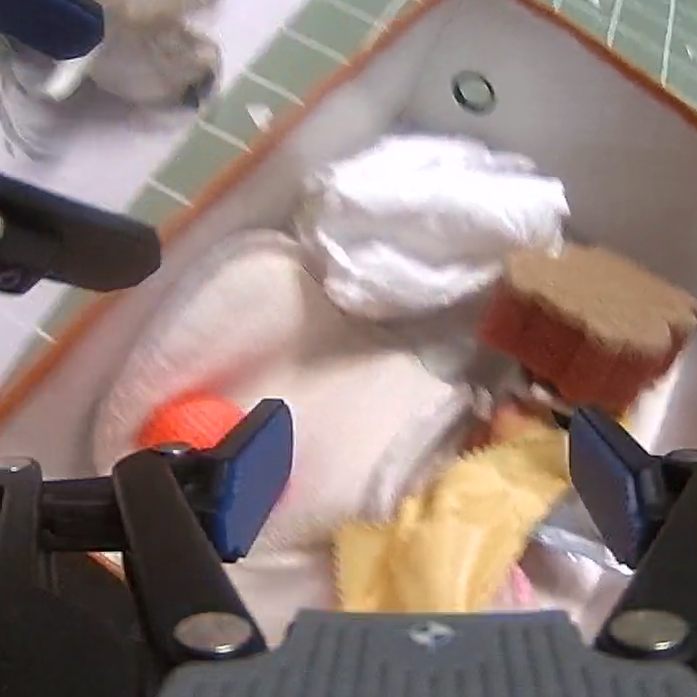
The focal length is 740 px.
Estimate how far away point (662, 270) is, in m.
0.40
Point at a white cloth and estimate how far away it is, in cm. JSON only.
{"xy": [436, 229], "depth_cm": 30.4}
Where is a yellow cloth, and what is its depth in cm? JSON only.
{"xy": [456, 526], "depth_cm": 24.9}
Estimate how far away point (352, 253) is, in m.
0.29
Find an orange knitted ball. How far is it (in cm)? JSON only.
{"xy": [194, 422], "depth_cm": 24.2}
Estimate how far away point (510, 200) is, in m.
0.32
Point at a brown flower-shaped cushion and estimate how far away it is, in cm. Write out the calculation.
Pixel: (584, 318)
Edges: (500, 279), (668, 371)
Apparent span = √((668 - 500)² + (371 - 279)²) = 192 px
True span ≈ 7.9 cm
Distance = focal length · true span / apparent span = 740 · 7.9 / 192 = 30.4 cm
